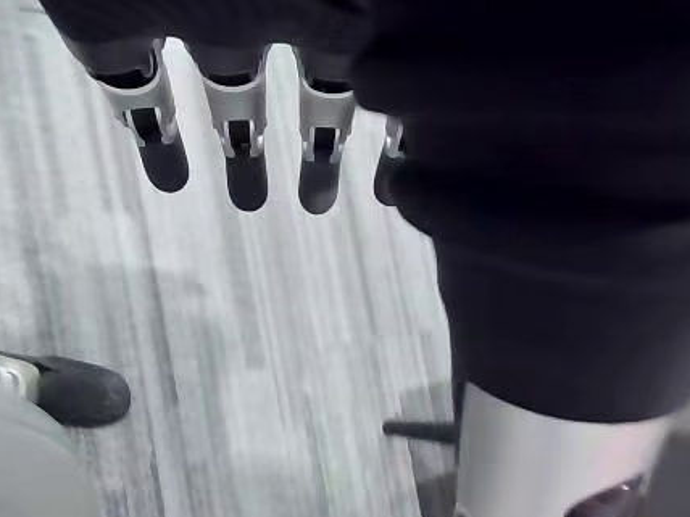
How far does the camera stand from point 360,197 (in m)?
0.81

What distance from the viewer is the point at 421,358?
82.1cm

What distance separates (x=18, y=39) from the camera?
1.927 feet

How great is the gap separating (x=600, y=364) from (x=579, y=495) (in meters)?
0.03

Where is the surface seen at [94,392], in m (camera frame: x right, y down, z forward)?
(-0.277, 0.148, 0.533)

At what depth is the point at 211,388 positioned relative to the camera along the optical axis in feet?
2.06

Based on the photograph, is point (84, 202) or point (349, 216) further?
point (349, 216)

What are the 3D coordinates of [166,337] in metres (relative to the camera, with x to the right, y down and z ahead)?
(-0.226, 0.100, 0.612)

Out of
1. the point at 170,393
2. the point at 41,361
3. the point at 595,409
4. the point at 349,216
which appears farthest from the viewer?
the point at 349,216

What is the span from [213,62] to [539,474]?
0.384ft

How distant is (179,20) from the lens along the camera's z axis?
2.91 inches

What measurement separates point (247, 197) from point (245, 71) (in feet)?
0.23

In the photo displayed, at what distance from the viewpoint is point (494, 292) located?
0.06 m

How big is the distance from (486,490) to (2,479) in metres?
0.20

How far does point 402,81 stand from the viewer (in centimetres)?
5.4

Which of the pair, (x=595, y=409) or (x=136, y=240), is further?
(x=136, y=240)

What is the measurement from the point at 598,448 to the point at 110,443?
2.004 feet

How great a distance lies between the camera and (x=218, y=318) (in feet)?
2.13

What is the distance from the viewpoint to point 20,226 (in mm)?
554

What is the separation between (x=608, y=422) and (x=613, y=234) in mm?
28

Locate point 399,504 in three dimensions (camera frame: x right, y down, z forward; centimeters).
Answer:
(8.3, 38.3, 74.7)

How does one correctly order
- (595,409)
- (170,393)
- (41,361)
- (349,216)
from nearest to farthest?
(595,409) < (41,361) < (170,393) < (349,216)

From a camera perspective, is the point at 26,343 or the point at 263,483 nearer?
the point at 26,343
